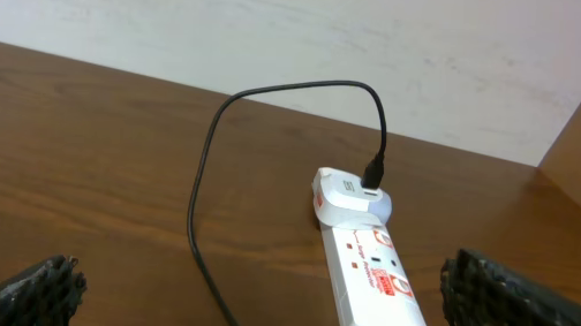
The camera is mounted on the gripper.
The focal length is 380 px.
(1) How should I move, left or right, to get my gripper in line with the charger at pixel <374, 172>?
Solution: right
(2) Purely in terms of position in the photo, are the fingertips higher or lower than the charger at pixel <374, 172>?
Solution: lower
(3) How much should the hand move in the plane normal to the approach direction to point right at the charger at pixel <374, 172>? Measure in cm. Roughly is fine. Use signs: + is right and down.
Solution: 11, 9
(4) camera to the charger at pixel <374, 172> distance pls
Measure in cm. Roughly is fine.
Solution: 36
